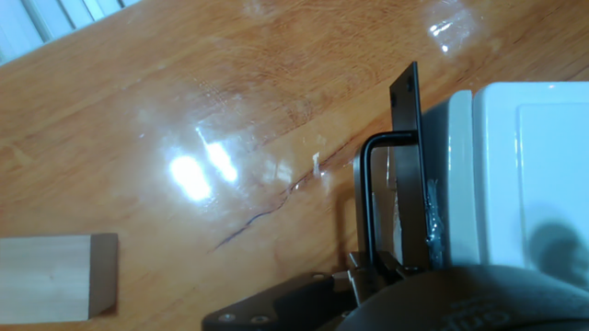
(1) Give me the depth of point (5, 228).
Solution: About 13.4 inches.
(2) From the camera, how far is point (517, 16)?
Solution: About 16.4 inches.
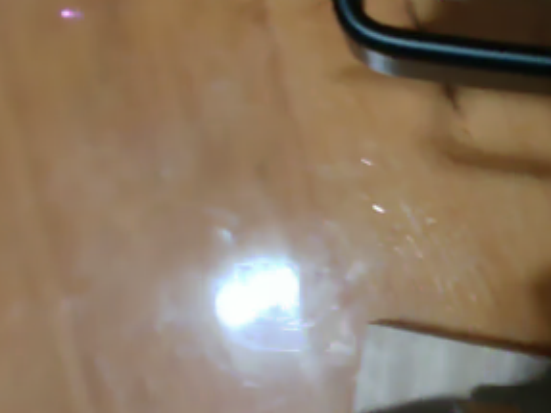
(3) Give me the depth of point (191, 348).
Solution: About 12.6 inches.
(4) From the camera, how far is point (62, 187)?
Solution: About 13.2 inches.
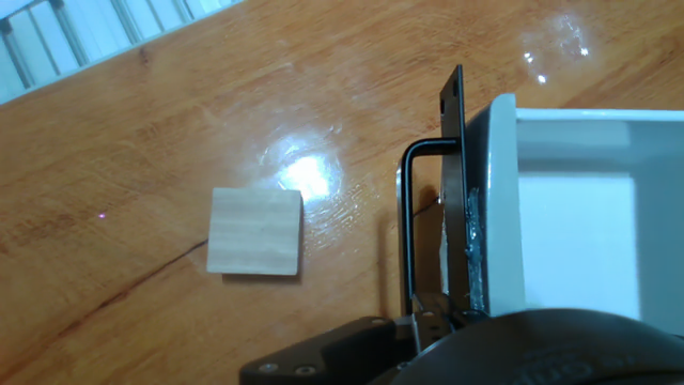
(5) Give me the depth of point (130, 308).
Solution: About 14.6 inches.
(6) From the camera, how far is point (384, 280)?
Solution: About 15.3 inches.
